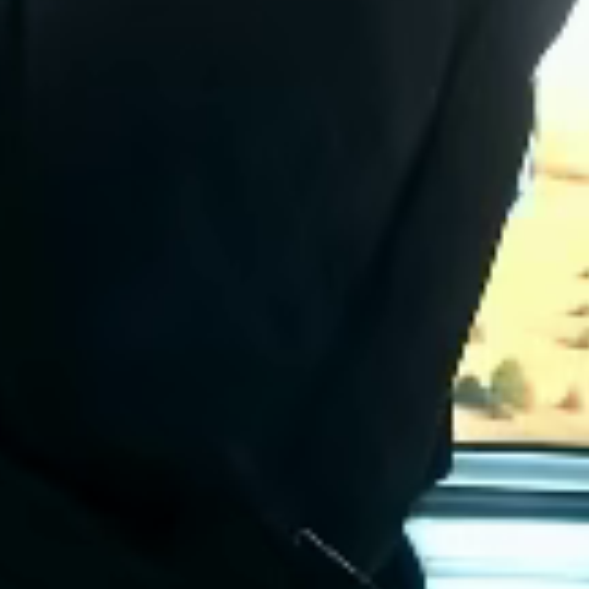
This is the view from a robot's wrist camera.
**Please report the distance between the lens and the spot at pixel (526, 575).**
Around 454 millimeters.

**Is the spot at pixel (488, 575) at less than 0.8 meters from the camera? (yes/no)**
Yes.

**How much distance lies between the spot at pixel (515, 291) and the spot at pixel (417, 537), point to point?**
Around 98 millimeters.

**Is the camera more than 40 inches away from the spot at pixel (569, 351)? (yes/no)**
No.

